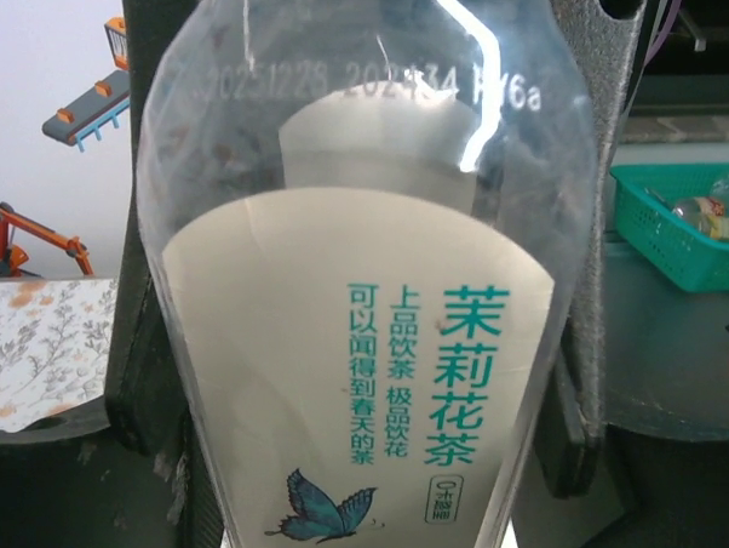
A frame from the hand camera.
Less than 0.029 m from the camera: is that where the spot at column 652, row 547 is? No.
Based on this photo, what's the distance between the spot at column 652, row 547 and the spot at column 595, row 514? About 0.011 m.
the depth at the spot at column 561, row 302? About 0.066 m.
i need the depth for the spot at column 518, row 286 About 0.062 m.
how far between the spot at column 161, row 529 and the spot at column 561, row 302 About 0.082 m.
